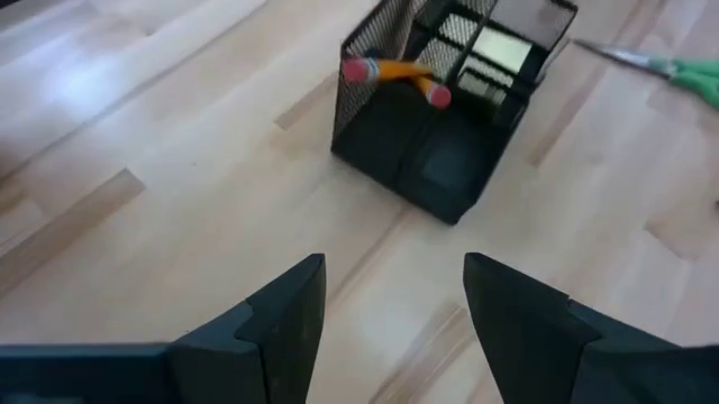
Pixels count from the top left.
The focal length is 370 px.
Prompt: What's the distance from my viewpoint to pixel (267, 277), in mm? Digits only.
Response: 229

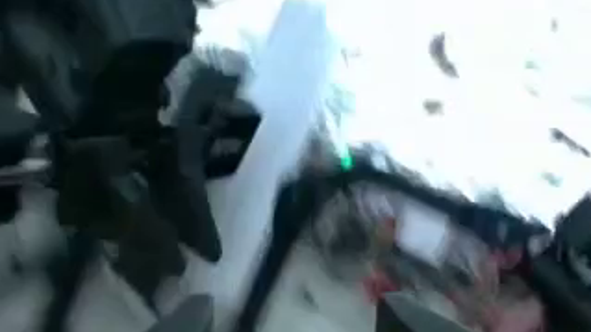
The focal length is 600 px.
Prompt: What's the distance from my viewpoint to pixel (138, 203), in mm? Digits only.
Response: 289

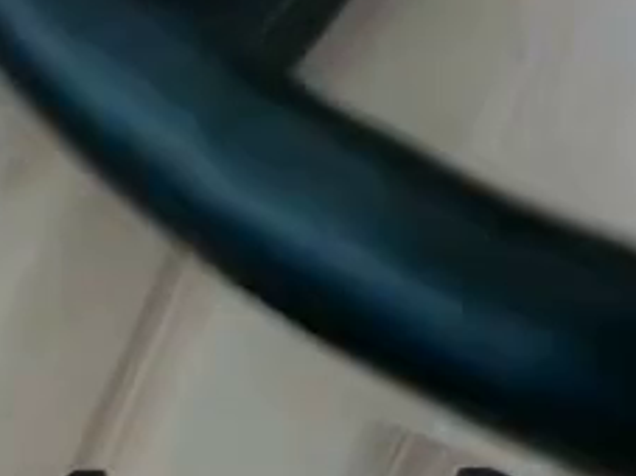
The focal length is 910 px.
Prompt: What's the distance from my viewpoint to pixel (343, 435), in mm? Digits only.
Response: 206

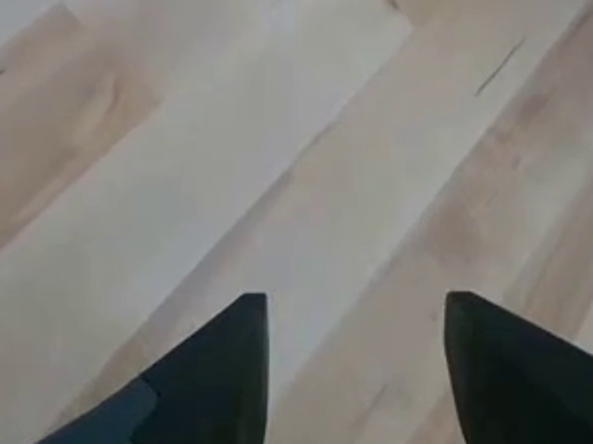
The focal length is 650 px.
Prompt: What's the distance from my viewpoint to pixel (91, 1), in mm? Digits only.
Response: 204

